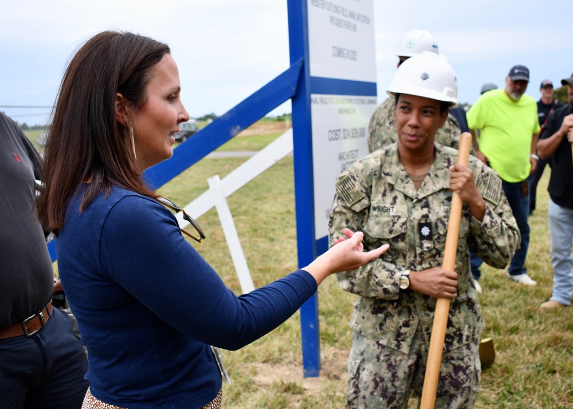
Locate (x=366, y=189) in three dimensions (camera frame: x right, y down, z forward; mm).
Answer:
(374, -68, 2463)

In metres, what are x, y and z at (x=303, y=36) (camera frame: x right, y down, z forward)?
(0.11, -1.05, 3.29)

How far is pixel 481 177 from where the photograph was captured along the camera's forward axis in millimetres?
2439

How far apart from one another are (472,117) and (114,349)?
5596 mm

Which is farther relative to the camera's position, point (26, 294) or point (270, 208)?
point (270, 208)

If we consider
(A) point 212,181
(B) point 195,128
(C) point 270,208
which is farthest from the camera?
(B) point 195,128

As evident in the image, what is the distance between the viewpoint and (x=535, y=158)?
621cm

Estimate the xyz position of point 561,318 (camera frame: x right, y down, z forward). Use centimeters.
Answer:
(248, 103, 474)

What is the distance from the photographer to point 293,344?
4.43 meters

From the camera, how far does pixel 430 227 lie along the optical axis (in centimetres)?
236

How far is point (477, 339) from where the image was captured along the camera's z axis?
96.4 inches

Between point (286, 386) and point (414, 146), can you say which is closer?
point (414, 146)

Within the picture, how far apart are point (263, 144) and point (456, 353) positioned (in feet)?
84.5

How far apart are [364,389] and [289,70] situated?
197 centimetres

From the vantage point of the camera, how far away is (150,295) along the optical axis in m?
1.25

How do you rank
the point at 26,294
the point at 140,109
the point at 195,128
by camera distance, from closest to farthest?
1. the point at 140,109
2. the point at 26,294
3. the point at 195,128

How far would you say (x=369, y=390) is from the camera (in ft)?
7.86

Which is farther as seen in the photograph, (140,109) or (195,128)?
(195,128)

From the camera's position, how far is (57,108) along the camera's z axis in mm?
1441

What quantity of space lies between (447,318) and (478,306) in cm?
30

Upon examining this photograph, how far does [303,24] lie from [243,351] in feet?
8.60

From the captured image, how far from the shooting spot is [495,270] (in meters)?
6.33

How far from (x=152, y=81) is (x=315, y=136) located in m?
2.14
